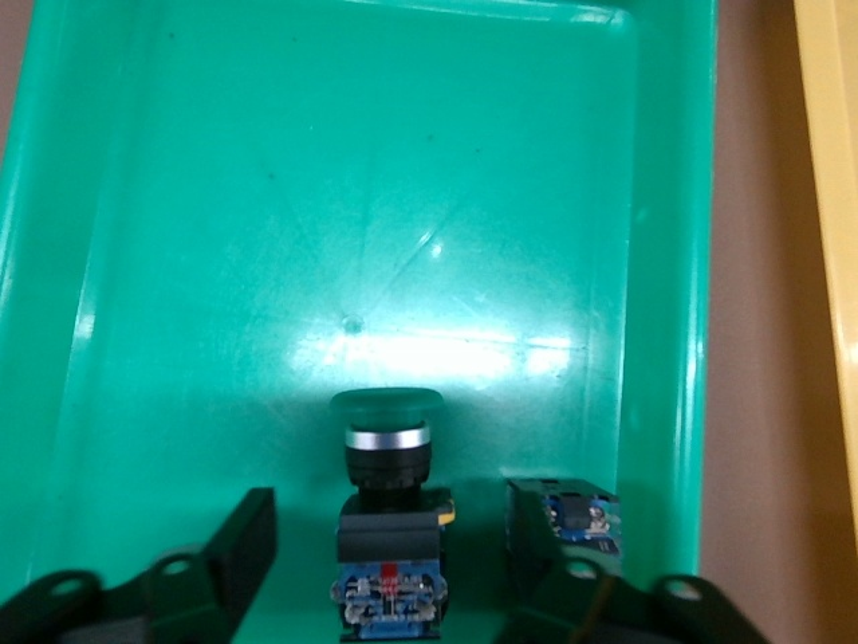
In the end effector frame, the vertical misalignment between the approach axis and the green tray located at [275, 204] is 0.102 meters up.
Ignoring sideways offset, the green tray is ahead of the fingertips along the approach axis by 0.055 meters.
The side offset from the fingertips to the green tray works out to 0.051 meters left.
